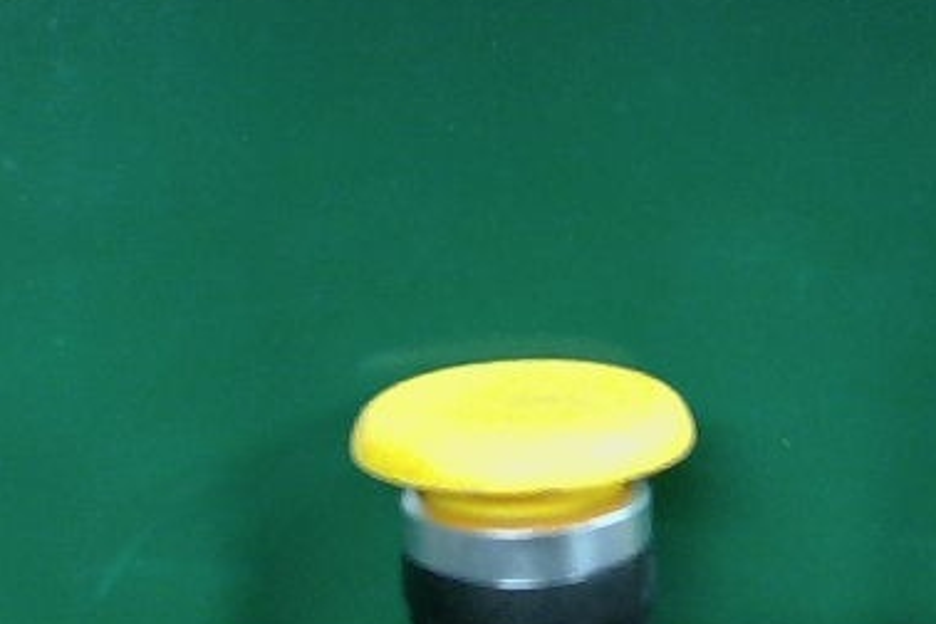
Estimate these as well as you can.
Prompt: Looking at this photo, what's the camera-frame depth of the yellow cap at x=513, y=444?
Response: I'd estimate 0.123m.

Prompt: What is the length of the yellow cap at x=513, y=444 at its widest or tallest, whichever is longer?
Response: Probably 0.039m.

